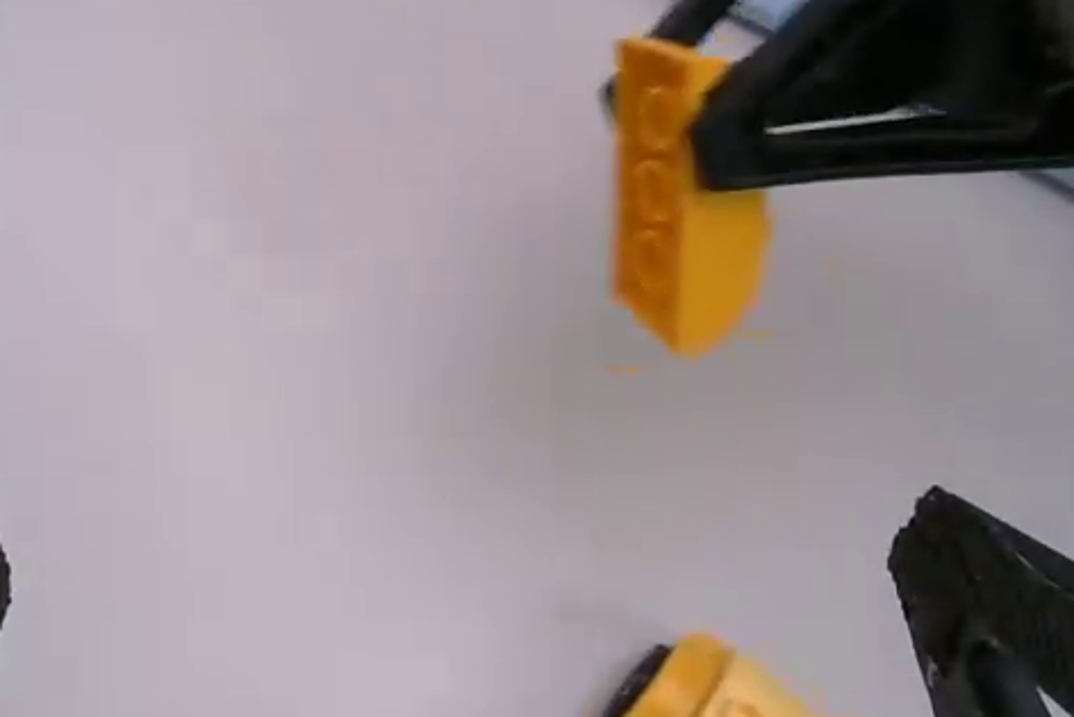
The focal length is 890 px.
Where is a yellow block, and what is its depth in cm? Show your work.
Pixel: (690, 242)
Opposite edges: (690, 354), (694, 51)
Size in pixels = sqrt((694 - 690)^2 + (354 - 51)^2) = 303 px
Actual size ≈ 6.2 cm
Distance = focal length * actual size / size in pixels = 890 * 6.2 / 303 = 18.2 cm
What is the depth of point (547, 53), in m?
0.436
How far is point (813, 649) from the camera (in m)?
0.259
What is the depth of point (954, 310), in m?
0.361
